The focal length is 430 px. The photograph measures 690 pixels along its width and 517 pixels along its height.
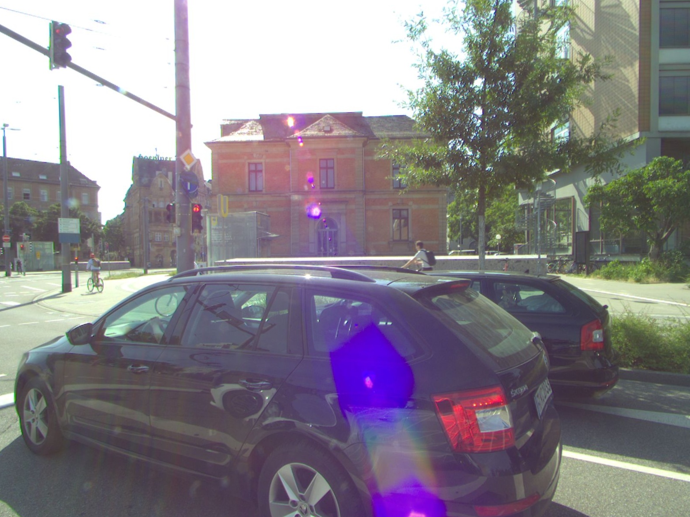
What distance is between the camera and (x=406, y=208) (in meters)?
36.1

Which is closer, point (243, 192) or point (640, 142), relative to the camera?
point (640, 142)

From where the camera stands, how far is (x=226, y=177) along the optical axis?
36.5m

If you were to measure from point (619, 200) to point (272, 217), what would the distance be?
81.0 feet

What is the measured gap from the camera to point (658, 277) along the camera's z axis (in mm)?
20337

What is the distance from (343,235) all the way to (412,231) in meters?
5.89

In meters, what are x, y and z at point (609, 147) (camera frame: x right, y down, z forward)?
(3.97, -1.60, 6.51)

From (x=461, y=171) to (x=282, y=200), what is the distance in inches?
1200

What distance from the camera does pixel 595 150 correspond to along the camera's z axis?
6.63 m

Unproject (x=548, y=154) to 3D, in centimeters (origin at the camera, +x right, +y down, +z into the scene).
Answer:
(308, -152, 656)

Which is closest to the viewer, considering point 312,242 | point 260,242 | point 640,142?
point 640,142

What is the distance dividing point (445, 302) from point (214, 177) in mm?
36787

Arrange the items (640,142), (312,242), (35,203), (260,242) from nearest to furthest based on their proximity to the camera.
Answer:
(640,142)
(260,242)
(312,242)
(35,203)

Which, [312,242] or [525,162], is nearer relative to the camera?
[525,162]

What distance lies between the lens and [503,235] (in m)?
41.8

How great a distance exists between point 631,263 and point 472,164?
75.6ft

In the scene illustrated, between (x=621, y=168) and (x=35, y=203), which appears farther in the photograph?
(x=35, y=203)

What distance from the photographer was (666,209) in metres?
20.2

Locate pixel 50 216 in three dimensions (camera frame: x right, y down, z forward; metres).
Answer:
(-50.02, -6.97, 71.34)

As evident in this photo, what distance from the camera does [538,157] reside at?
6564 millimetres

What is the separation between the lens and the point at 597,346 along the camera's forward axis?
417 centimetres

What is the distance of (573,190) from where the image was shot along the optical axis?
31617 mm

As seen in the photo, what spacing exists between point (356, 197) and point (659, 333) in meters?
29.9
